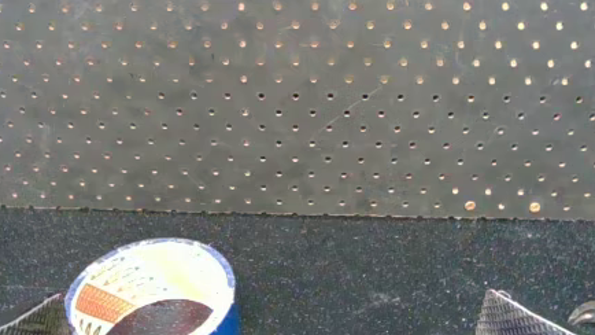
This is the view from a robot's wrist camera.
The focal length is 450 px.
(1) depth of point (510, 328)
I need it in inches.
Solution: 3.5 in
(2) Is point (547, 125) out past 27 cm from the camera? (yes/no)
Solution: yes
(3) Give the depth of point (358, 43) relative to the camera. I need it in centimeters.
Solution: 31.9 cm
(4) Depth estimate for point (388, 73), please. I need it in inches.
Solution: 12.9 in
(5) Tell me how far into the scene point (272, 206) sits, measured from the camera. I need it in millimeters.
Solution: 380 mm
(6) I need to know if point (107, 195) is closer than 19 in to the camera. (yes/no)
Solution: yes
